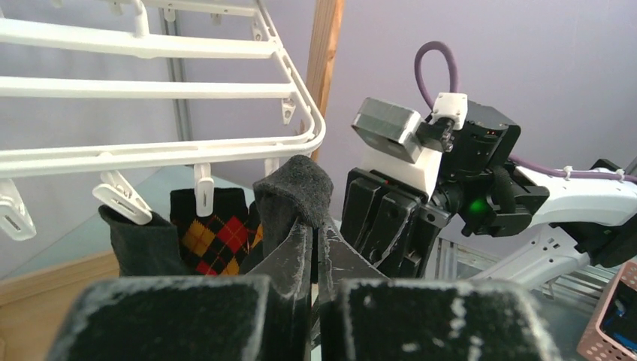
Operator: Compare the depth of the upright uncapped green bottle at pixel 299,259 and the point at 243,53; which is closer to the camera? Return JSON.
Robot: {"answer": null}
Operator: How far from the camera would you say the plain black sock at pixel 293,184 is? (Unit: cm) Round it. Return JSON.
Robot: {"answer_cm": 14}
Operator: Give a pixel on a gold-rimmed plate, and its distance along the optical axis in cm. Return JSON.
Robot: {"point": null, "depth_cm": null}
